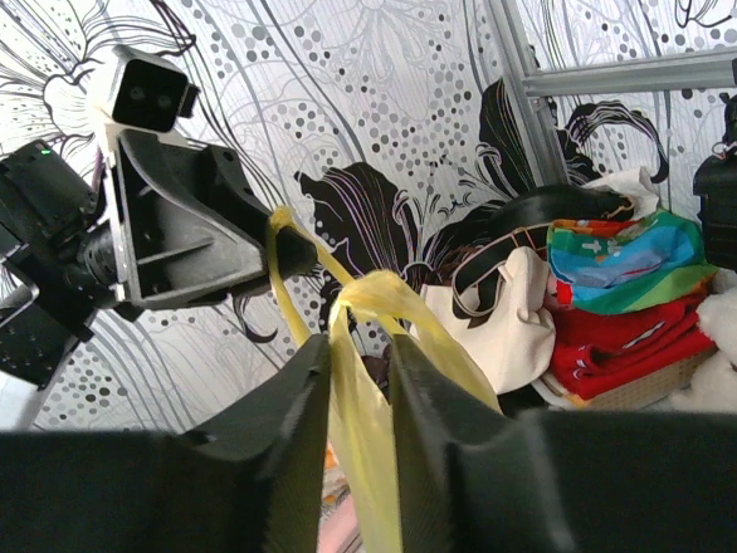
Is the distance from the camera to the spot at pixel <481, 417> smaller than the distance from the camera to the spot at pixel <716, 233>?
yes

How far is the spot at pixel <67, 270> from where the picture was taken? [cm] Roughly is fine. Digits only.
31

Camera distance of the spot at pixel <447, 15>? [cm] Roughly is fine. Digits only.
77

How much depth separates the spot at pixel <219, 47> from the spot at pixel <176, 386>? [cm] Roughly is fine. Digits only.
14

